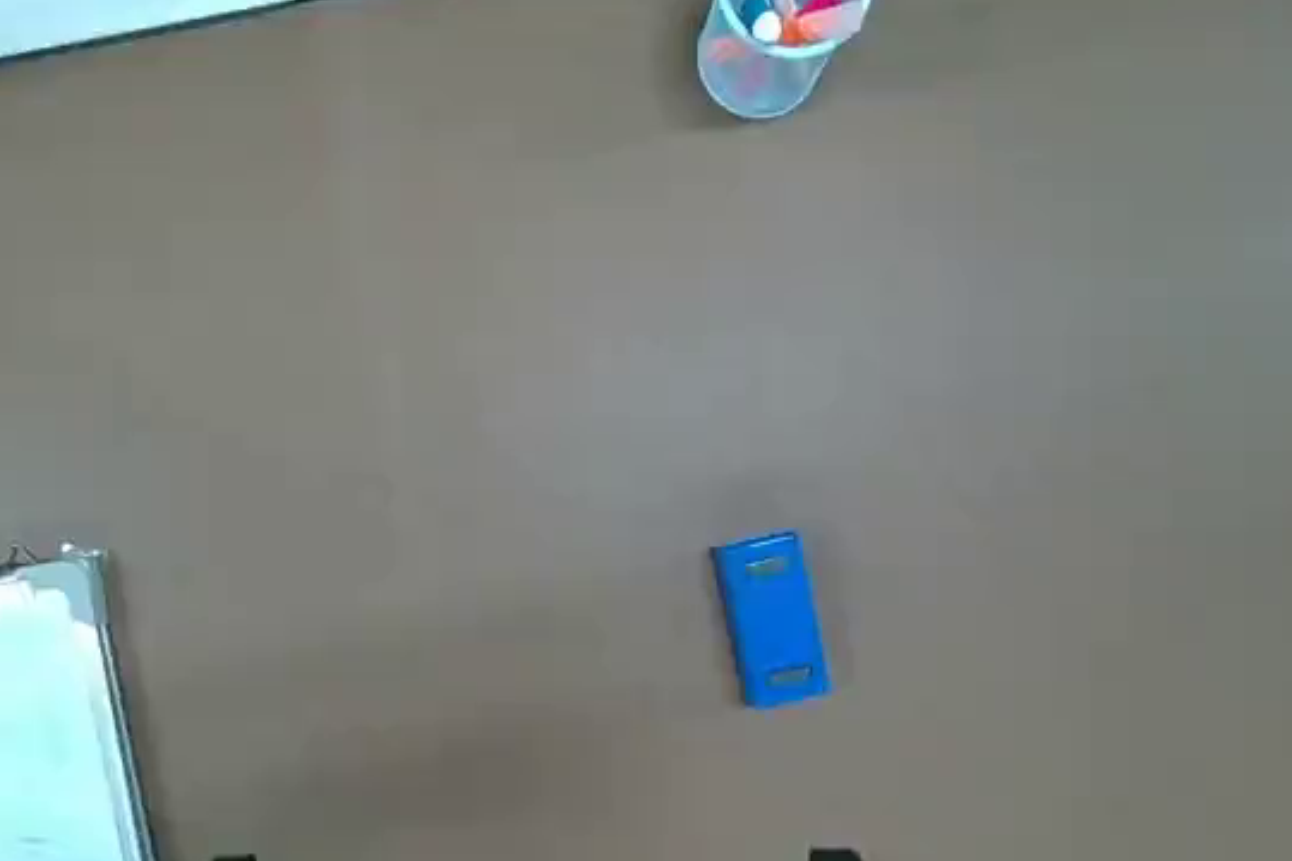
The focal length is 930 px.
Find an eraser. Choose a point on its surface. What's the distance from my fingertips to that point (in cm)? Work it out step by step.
Where the fingertips would meet: pixel (544, 857), depth ≈ 15.6 cm
Eraser: pixel (770, 619), depth ≈ 59.9 cm
Forward = object depth - fingertip depth = 59.9 - 15.6 = 44.3 cm
Right of the fingertips ≈ 12.1 cm
Down from the fingertips ≈ 0.2 cm
Straight-line distance = √(forward² + right² + down²) = √(44.3² + 12.1² + 0.2²) = 45.9 cm
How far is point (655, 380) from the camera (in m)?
0.620
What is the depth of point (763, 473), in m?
0.624
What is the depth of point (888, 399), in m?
0.622
